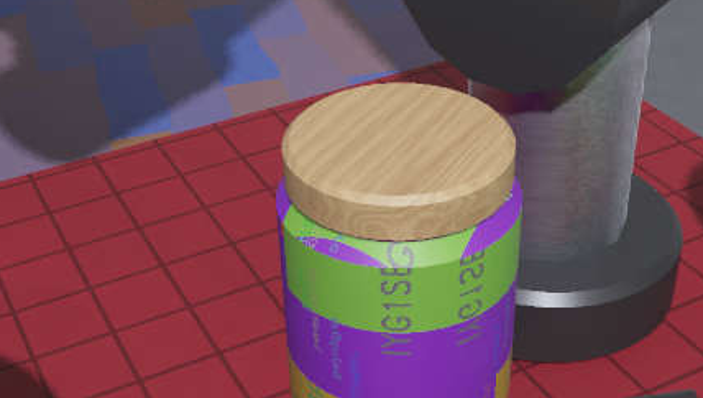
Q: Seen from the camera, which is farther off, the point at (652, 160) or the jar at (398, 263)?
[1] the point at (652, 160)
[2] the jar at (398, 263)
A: [1]
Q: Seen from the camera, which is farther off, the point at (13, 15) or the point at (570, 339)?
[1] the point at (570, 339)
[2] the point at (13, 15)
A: [2]
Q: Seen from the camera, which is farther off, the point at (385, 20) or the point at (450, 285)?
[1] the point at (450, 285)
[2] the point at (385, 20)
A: [2]
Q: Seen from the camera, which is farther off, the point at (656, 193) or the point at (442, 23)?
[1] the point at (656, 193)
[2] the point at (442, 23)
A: [1]
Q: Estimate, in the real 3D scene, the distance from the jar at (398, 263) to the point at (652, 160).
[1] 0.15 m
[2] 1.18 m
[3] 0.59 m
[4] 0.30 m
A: [4]
